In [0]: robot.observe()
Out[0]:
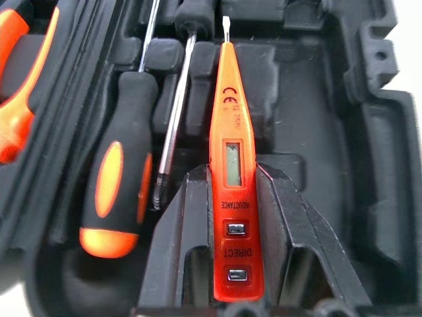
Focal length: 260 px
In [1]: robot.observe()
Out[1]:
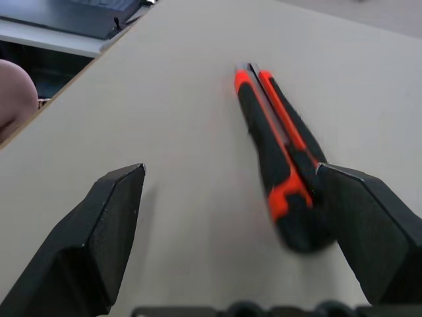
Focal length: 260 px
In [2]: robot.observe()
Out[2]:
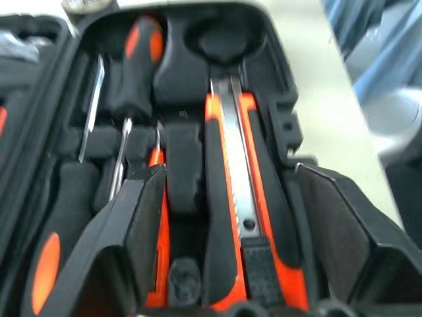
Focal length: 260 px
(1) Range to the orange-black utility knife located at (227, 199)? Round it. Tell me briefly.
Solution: The depth is 5 inches.
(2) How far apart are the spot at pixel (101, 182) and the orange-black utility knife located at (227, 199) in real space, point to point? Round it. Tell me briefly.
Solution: My estimate is 3 inches.
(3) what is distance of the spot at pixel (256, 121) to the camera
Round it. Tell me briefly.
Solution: The spot at pixel (256, 121) sits about 6 inches away.
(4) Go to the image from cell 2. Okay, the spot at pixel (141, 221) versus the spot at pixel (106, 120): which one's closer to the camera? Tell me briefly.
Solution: The spot at pixel (141, 221) is nearer.
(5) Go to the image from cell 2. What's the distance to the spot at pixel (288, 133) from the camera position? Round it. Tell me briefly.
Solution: The camera is 5 inches from the spot at pixel (288, 133).
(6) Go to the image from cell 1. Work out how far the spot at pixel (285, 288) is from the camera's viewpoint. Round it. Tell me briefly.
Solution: Close to 4 inches.
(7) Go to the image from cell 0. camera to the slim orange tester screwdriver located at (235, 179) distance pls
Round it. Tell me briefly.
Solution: 4 inches from the camera.
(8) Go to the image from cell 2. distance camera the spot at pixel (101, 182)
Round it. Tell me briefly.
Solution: About 5 inches from the camera.
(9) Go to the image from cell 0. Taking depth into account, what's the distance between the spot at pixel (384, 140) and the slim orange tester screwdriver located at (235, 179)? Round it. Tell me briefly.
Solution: ~3 inches
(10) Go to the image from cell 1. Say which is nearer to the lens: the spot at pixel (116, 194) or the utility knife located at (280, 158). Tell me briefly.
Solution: It's the spot at pixel (116, 194).
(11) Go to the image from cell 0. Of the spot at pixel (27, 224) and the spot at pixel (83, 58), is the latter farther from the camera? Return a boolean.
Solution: true
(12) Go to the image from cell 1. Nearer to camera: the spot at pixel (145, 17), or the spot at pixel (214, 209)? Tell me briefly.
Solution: The spot at pixel (214, 209) is the nearer one.
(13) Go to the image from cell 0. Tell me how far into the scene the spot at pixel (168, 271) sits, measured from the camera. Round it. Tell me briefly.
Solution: 2 inches, roughly.
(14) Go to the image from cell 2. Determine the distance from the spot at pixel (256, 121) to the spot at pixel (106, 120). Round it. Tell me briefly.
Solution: roughly 4 inches
